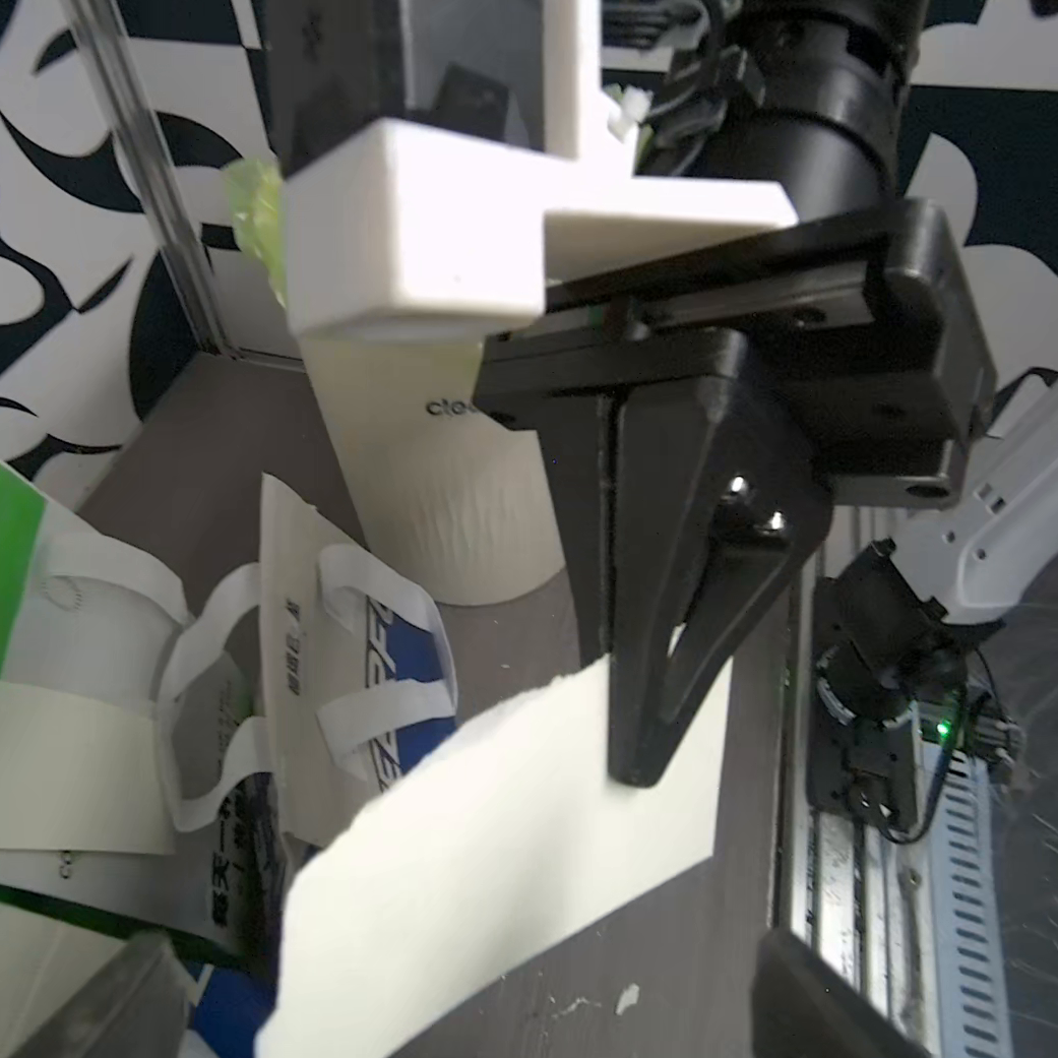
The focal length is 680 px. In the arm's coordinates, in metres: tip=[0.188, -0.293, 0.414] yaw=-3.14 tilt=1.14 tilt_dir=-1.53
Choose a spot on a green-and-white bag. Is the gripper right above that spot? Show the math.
Green-and-white bag: at (2, 561)
Going straight down, the gripper lands at: (468, 1012)
Offset right in the picture ≈ -0.234 m
Offset up in the picture ≈ 0.199 m
Picture right, in the arm's axes = (cos(yaw), sin(yaw)) = (cos(-3.14), sin(-3.14)) = (-1.000, -0.002)
Picture up, in the arm's axes = (-sin(yaw), cos(yaw)) = (0.002, -1.000)
Move = offset right × picture right + offset up × picture up = -0.234 × (-1.000, -0.002) + 0.199 × (0.002, -1.000) = (0.234, -0.199) m
Goal = tip + move = (0.188, -0.293) + (0.234, -0.199) = (0.422, -0.492) m
Distance to move = √(0.234² + (-0.199)²) = 0.307 m
Lined up (within 0.02 m)? 0.307 ≥ 0.02, so no
